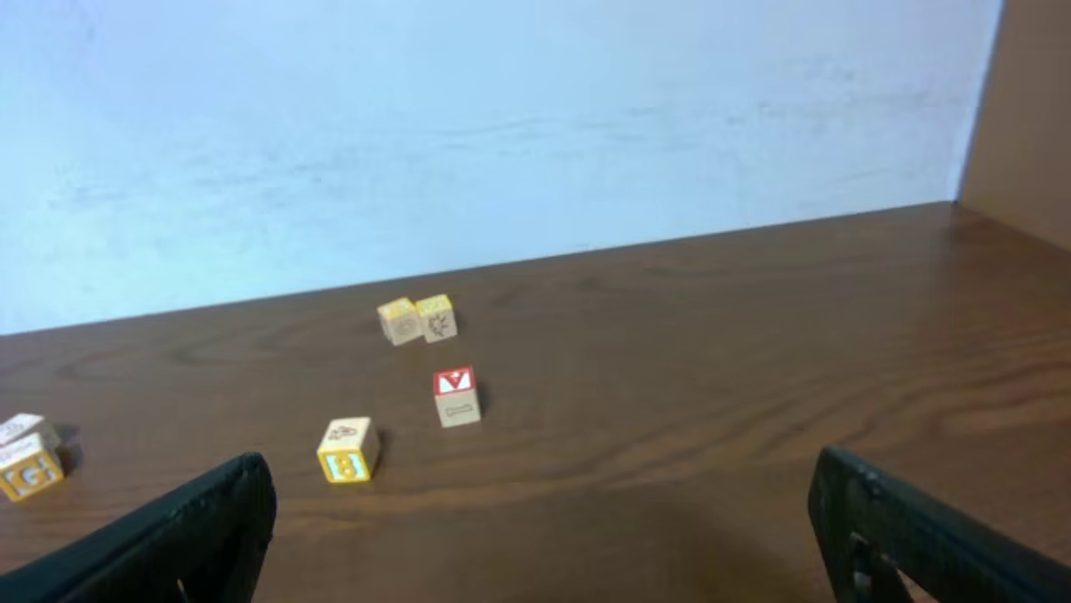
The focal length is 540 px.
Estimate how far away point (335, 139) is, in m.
0.554
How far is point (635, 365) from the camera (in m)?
0.443
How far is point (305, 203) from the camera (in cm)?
58.2
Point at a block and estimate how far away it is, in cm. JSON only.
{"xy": [347, 451], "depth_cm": 35.4}
